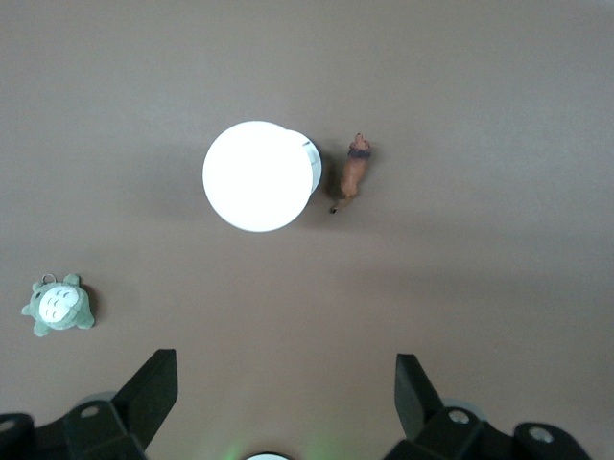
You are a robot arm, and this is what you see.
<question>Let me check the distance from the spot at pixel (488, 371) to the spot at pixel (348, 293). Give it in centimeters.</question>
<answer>~28.8 centimeters</answer>
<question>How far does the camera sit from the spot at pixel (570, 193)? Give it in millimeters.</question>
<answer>It's about 599 millimeters away.</answer>
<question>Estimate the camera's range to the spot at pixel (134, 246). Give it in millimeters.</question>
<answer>Roughly 639 millimeters.</answer>
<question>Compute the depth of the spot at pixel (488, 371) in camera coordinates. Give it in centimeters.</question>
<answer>Roughly 65.5 centimeters from the viewpoint.</answer>
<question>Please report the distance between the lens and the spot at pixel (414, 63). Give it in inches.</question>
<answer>I'd estimate 22.6 inches.</answer>
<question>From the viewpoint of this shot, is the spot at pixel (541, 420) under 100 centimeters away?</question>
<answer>Yep</answer>
